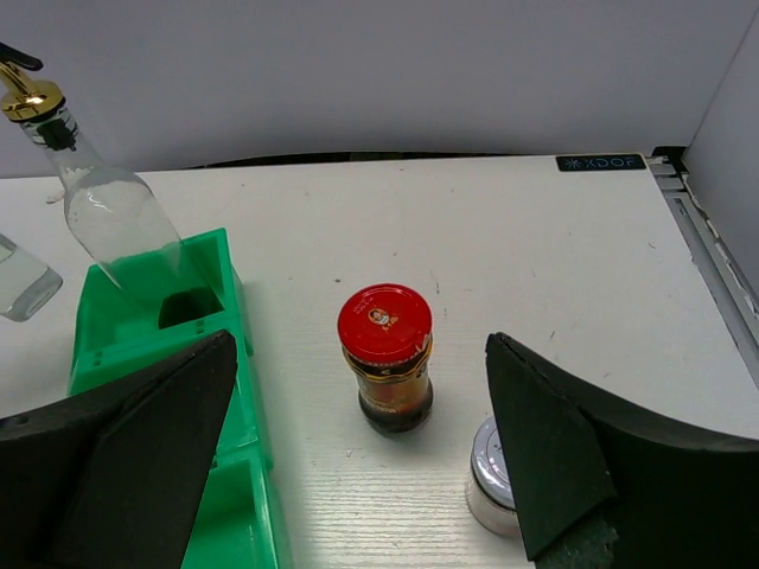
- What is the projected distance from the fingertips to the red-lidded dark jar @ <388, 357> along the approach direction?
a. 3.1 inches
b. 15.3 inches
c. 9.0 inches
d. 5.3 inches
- a
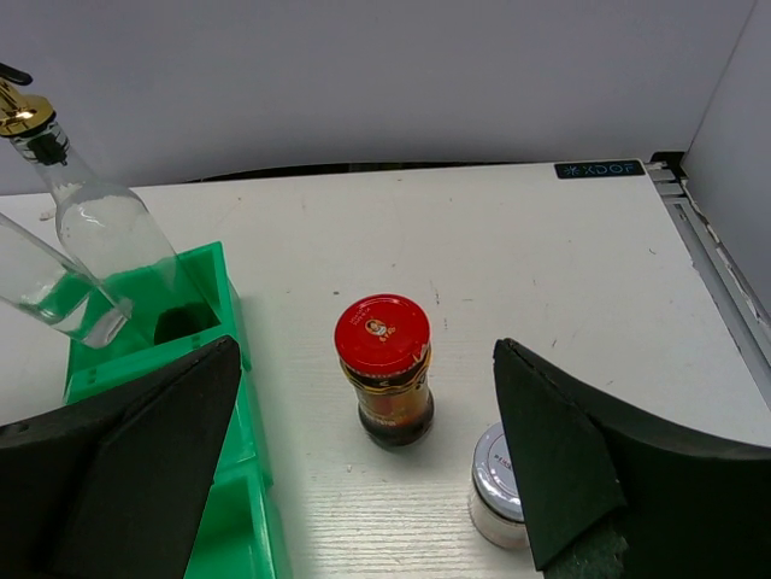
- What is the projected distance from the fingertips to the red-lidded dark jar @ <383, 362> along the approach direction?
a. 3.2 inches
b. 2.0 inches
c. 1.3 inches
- a
